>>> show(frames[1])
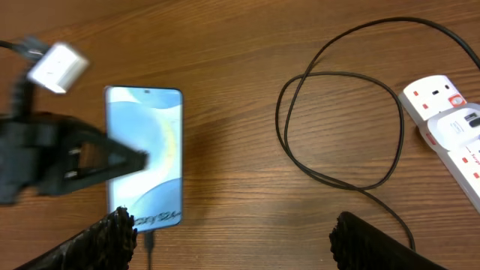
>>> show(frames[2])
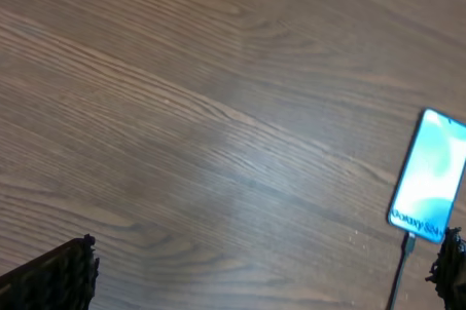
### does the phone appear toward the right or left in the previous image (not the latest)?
Left

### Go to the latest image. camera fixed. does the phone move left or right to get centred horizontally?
Left

